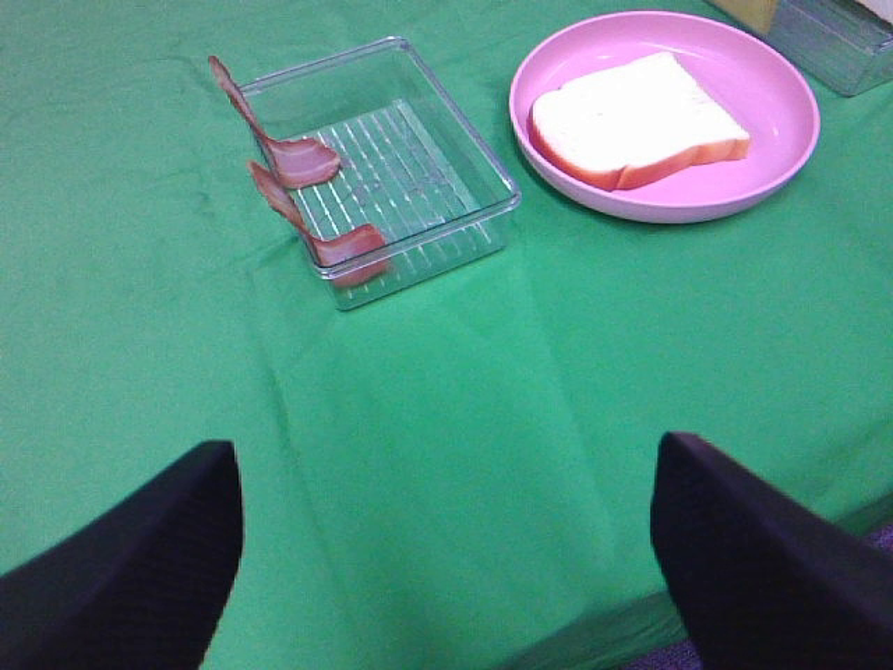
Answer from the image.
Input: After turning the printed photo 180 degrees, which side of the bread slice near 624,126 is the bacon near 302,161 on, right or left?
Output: right
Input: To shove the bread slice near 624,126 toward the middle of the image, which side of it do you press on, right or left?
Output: right
